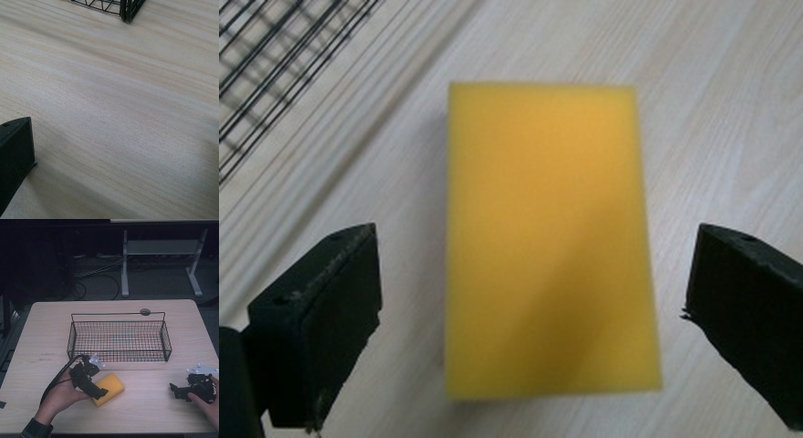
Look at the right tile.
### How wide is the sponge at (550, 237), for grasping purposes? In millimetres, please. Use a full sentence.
The breadth of the sponge at (550, 237) is about 66 millimetres.

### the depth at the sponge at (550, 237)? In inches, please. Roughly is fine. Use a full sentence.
In camera coordinates, the sponge at (550, 237) has a depth of 5 inches.

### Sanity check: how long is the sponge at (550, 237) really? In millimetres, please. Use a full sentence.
The object referred to as the sponge at (550, 237) is roughly 101 millimetres long.

